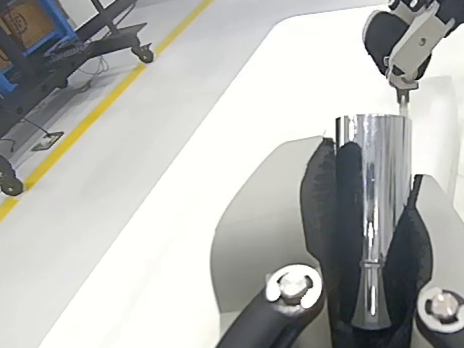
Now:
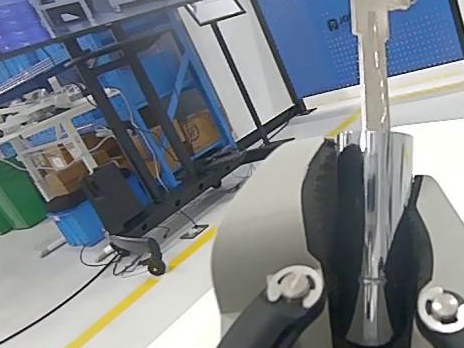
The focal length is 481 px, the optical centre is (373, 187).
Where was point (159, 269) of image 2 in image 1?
[15, 188]
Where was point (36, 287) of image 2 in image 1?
out of view
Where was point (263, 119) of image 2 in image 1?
[104, 1]
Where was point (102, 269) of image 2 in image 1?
out of view
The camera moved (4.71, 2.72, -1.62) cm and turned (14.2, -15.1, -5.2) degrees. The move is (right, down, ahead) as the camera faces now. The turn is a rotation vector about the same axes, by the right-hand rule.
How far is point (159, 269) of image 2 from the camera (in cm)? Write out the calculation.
In image 1: (15, 188)
Lens distortion: too large to triangulate
Estimated depth ≈ 205.8 cm
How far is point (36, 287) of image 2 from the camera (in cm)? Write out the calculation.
In image 1: out of view, so can't triangulate
Estimated depth ≈ 245.8 cm
